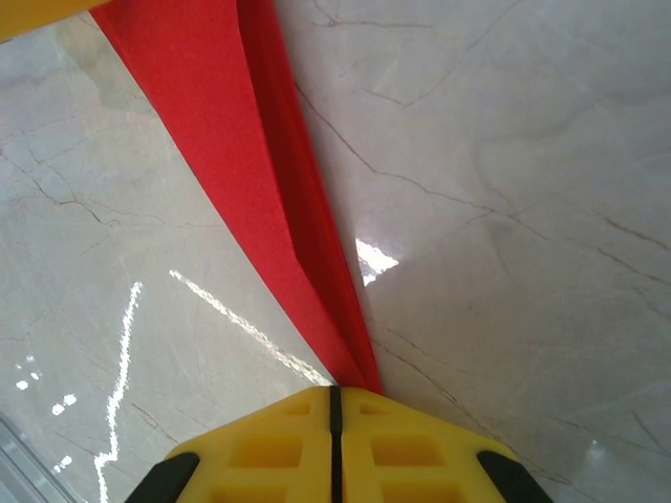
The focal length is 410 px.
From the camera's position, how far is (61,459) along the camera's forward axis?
0.192m

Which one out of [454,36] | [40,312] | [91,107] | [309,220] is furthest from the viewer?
[40,312]

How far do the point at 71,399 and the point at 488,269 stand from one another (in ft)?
0.570

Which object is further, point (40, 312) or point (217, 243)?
point (40, 312)

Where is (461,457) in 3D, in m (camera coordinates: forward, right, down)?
(0.061, 0.019, 0.030)

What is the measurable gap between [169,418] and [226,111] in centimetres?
10.2

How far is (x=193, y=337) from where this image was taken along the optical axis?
0.374 ft

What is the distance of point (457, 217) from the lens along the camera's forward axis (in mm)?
69

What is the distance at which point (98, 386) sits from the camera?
0.151 metres

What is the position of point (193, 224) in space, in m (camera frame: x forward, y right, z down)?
(0.100, -0.033, -0.007)

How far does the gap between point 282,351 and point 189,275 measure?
0.105 ft

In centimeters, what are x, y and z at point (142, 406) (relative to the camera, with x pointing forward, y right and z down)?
(13.9, -6.4, 5.2)

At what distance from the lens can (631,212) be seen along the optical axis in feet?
0.186

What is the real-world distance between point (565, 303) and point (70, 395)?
18.2cm

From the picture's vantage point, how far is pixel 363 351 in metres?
0.084

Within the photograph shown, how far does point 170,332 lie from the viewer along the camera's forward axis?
0.390 ft

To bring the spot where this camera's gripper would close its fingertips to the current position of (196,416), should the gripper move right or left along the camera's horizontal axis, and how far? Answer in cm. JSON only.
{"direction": "left", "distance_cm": 4.2}

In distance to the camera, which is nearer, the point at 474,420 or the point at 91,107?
the point at 474,420

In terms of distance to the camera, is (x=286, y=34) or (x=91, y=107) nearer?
(x=286, y=34)

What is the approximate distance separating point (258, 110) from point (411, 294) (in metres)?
0.046

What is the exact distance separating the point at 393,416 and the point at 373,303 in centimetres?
2.1

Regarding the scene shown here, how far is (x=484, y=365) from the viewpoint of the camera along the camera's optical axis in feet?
0.243

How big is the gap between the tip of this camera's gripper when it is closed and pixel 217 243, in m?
0.047

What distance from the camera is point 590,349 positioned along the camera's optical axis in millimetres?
64

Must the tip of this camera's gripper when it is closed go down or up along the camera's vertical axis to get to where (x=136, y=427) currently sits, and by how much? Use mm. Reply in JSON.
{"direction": "down", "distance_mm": 27}

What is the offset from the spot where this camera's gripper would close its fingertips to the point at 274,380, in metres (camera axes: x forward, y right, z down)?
(0.010, -0.016, -0.003)

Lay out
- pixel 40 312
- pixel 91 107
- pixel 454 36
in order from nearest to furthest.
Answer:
pixel 454 36, pixel 91 107, pixel 40 312
